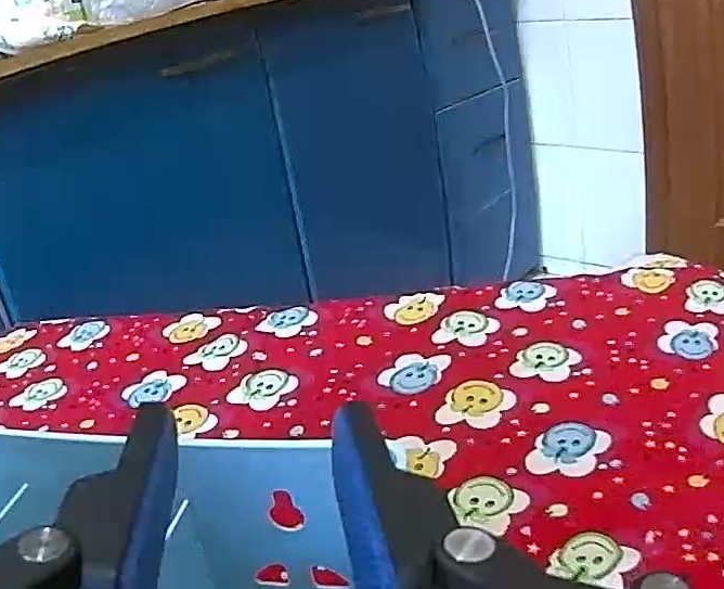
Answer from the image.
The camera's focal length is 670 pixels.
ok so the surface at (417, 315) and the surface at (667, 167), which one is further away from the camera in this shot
The surface at (667, 167).
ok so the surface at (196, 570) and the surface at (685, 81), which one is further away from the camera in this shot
The surface at (685, 81).
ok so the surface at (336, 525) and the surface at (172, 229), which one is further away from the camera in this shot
The surface at (172, 229).
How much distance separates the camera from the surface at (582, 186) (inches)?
Roughly 60.2 inches.
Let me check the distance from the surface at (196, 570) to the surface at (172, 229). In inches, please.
Roughly 28.3 inches.
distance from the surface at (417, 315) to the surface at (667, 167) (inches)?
Roughly 44.7 inches.
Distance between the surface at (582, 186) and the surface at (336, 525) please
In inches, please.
Roughly 58.5 inches.
